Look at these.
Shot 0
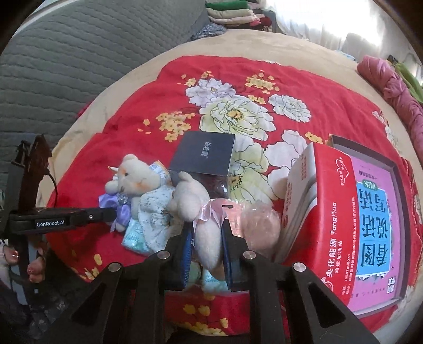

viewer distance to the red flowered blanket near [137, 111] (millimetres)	353
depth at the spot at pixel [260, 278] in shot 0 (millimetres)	60
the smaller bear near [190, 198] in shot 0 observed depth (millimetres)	115
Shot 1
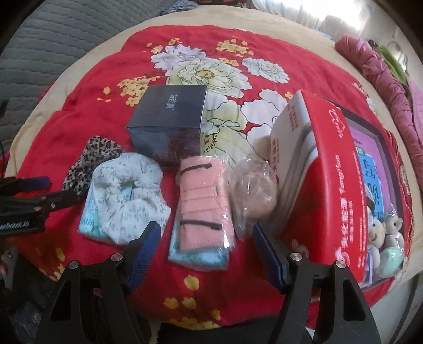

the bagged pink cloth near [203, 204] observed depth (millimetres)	133
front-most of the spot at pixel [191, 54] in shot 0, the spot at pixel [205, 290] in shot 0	spot at pixel [205, 290] in shot 0
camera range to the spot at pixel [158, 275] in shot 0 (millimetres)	62
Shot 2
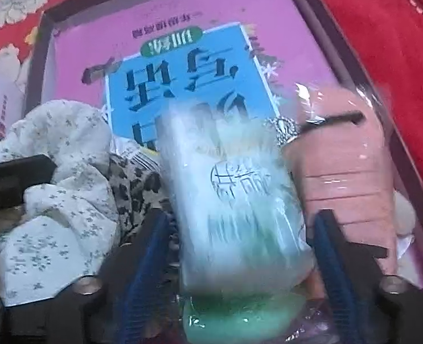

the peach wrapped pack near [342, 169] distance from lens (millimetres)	140
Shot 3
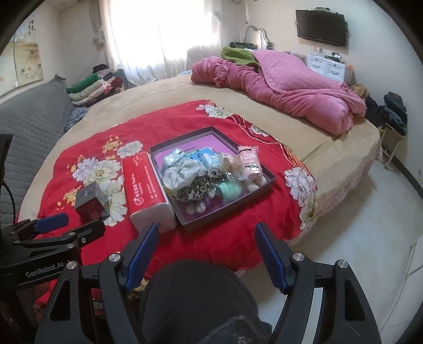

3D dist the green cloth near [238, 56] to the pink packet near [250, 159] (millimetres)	1074
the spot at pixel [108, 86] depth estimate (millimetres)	1470
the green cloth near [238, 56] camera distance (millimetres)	947
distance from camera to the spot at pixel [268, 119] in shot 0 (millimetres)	306
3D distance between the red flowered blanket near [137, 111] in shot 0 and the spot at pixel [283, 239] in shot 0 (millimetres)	402
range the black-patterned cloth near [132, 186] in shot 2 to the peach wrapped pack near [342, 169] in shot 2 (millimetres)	91
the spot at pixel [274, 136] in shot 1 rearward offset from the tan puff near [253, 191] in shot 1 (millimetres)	47
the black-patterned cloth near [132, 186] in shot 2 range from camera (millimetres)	153
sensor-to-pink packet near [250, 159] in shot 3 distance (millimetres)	358
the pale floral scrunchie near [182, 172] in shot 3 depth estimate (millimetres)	297
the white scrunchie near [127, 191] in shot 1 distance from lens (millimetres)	137
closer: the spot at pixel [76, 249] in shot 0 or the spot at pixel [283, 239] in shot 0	spot at pixel [283, 239] in shot 0
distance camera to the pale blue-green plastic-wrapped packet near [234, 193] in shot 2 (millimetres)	133
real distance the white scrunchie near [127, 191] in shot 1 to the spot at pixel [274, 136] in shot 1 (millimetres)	166
